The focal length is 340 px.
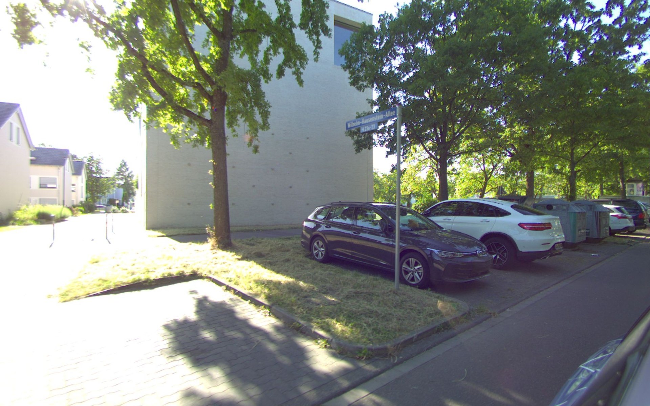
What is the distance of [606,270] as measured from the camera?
756 cm

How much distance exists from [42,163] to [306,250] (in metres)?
54.1

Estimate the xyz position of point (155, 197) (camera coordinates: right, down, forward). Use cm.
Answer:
(-929, -7, 1887)

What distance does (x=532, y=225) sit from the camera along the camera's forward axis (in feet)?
24.2

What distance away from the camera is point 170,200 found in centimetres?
1924

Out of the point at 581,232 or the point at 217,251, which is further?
the point at 581,232

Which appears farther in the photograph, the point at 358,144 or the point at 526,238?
the point at 358,144

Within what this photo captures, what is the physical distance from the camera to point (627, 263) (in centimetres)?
851

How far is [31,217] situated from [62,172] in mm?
28122

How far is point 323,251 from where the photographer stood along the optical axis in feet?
26.5

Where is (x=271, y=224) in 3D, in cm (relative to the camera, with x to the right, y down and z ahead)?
(-313, 156, 2141)

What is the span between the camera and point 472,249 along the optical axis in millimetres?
5812

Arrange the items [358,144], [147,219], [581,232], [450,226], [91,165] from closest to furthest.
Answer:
[450,226] < [581,232] < [358,144] < [147,219] < [91,165]

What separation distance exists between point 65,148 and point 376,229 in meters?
60.8

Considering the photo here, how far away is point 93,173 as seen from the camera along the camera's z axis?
77.9 meters

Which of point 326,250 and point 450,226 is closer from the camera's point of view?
point 450,226

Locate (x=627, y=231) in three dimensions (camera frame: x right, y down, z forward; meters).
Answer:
(15.33, 1.58, 16.82)

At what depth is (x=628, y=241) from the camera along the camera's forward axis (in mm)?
13065

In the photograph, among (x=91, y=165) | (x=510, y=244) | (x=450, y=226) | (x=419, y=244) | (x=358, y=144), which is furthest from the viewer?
(x=91, y=165)

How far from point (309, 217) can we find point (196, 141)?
3.56m

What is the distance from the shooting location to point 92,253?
8994 millimetres

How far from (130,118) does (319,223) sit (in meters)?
8.51

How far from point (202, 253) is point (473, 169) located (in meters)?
35.2
